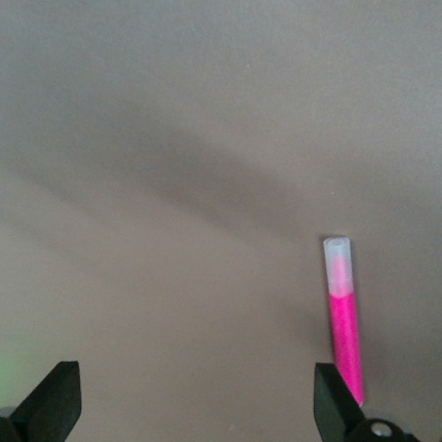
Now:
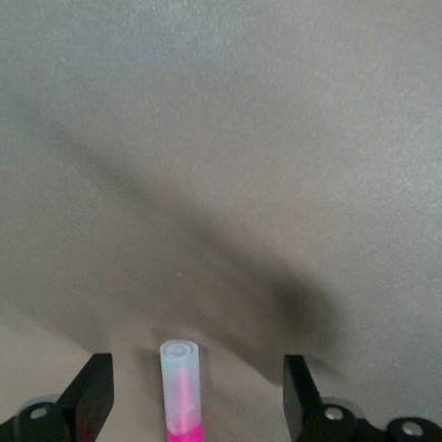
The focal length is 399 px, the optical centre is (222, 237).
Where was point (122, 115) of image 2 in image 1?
[293, 96]
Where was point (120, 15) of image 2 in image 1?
[289, 34]
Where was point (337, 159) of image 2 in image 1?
[441, 103]
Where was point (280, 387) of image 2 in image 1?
[409, 260]
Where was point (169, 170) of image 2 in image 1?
[326, 127]
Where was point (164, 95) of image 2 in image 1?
[321, 80]
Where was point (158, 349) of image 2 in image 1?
[323, 246]
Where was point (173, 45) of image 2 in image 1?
[326, 47]
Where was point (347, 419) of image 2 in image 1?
on the gripper
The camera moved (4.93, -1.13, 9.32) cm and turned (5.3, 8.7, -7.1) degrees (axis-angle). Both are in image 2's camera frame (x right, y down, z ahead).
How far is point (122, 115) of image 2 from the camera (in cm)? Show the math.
Same point in image 1: (293, 96)
Lens distortion: small
Without the rotation = (293, 96) rotated by (-5.3, -8.7, 7.1) degrees = (245, 144)
Disparity in x = 245 - 122 = 123 px
Pixels from centre = 245 - 222 = 23 px
Depth = (focal length * move right - pixels from centre * move ahead) / disparity = (399 * 4.93 - 23 * 9.32) / 123 = (1967.07 - 214.36) / 123 = 1752.71 / 123 = 14.2 cm
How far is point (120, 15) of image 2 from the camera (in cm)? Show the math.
Same point in image 1: (289, 34)
Lens distortion: small
Without the rotation = (289, 34) rotated by (-5.3, -8.7, 7.1) degrees = (247, 87)
Disparity in x = 247 - 120 = 127 px
Pixels from centre = 247 - 222 = 25 px
Depth = (focal length * move right - pixels from centre * move ahead) / disparity = (399 * 4.93 - 25 * 9.32) / 127 = (1967.07 - 233) / 127 = 1734.07 / 127 = 13.7 cm
